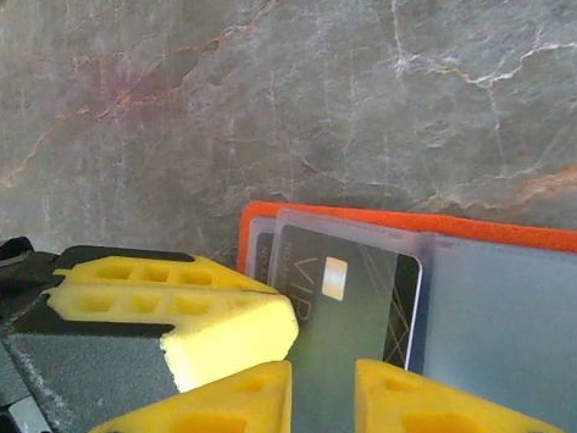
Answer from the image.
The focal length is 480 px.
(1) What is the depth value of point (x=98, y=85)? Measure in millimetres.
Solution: ~252 millimetres
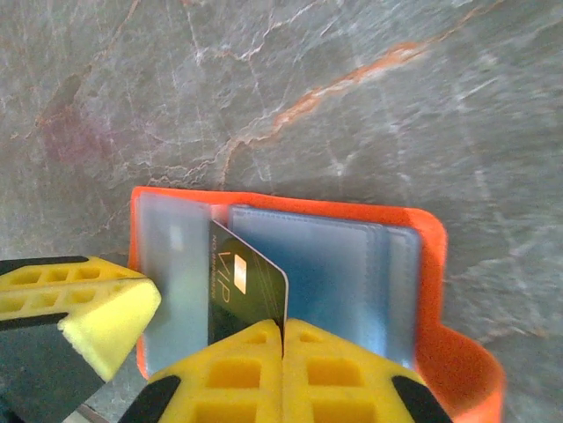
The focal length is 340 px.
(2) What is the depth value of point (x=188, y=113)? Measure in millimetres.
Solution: ~149 millimetres
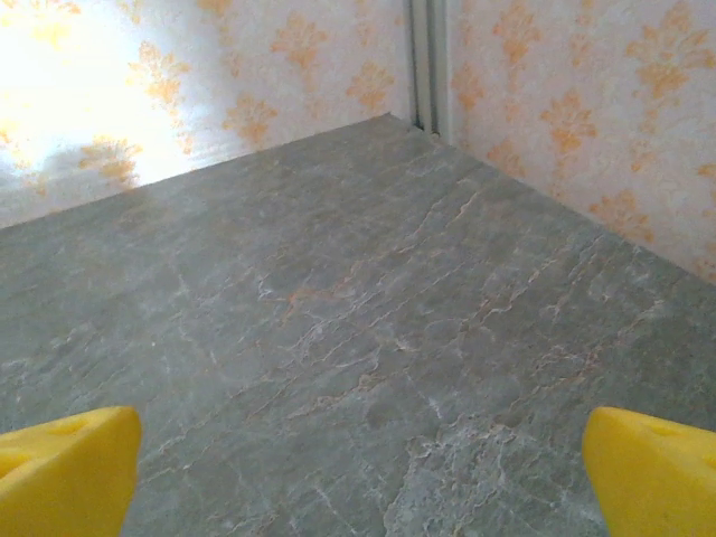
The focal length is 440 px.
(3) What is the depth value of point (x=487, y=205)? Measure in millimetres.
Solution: ~335 millimetres
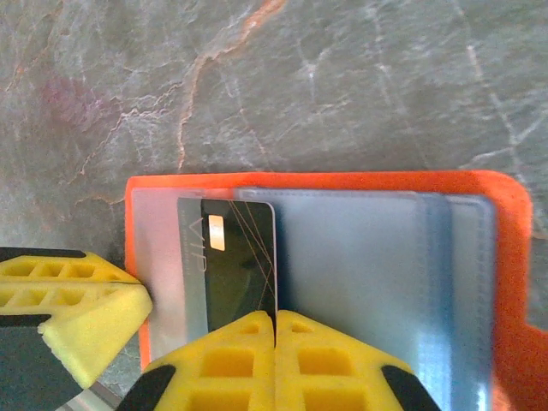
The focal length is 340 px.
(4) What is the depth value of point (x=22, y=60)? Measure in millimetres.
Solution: ~208 millimetres
